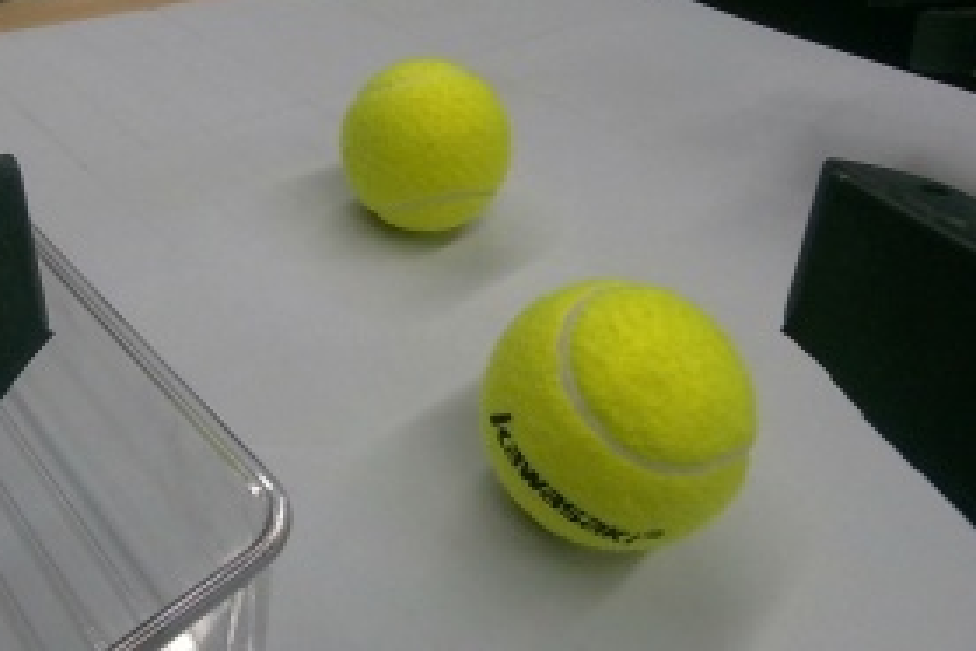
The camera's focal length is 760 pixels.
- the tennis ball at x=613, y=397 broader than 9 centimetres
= nope
